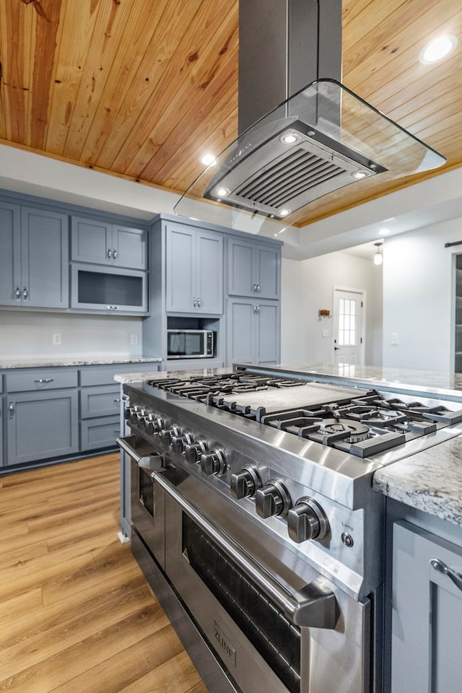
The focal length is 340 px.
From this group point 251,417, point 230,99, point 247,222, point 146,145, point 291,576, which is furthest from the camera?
point 146,145

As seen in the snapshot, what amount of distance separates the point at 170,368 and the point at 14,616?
2313mm

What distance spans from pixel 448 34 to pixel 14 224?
325 cm

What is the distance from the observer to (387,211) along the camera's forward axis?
3506mm

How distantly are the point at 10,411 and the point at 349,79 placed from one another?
3399 mm

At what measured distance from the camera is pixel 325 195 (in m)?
1.56

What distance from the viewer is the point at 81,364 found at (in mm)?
3053

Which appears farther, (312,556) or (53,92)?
(53,92)

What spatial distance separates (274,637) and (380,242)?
17.1 ft

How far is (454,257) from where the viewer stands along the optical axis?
3.65 meters

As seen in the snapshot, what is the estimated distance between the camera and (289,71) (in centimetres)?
113

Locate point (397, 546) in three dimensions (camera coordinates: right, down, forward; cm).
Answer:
(29, 35, 59)

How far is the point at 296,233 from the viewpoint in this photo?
4520 millimetres

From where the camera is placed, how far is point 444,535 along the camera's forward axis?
0.55 metres

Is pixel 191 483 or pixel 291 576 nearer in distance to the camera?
pixel 291 576

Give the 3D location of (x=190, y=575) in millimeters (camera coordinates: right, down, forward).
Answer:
(-133, 761, 1129)

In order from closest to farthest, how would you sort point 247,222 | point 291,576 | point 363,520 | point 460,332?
point 363,520, point 291,576, point 247,222, point 460,332

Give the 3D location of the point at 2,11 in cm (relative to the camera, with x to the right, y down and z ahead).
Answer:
(-110, -161, 163)

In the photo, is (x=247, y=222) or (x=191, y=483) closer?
(x=191, y=483)

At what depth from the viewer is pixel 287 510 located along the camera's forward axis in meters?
0.72

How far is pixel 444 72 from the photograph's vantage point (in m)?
2.02

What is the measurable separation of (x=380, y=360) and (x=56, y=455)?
5.49 m

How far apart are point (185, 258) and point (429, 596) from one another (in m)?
3.39
